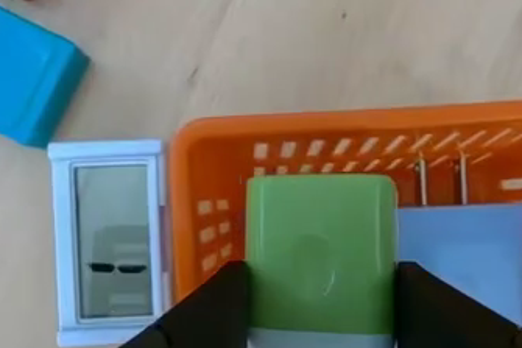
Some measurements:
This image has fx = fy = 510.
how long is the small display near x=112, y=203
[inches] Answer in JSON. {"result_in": 1.8}
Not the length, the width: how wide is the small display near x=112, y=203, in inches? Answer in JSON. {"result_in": 0.9}
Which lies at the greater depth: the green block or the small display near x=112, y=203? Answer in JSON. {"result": "small display"}
